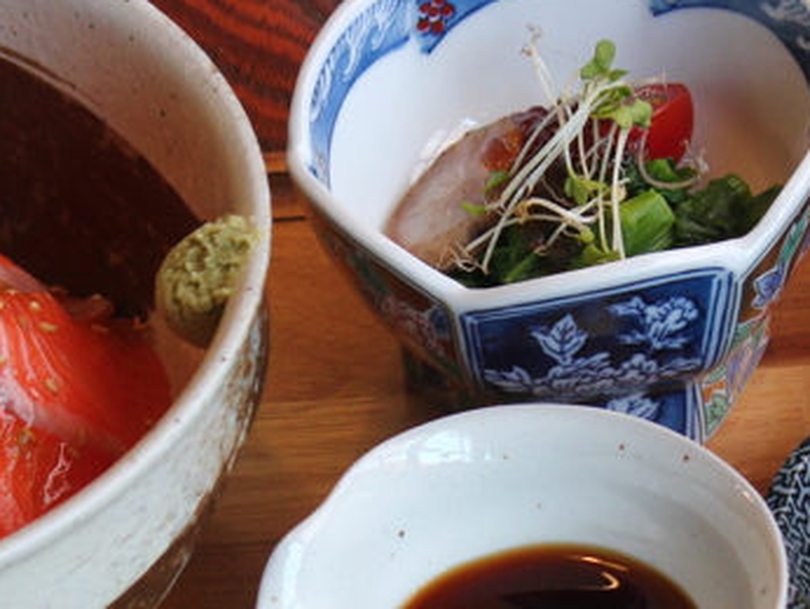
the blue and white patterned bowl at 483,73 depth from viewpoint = 54.1 cm.
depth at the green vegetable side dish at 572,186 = 50.3 cm.
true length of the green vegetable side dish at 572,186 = 6.6 cm.
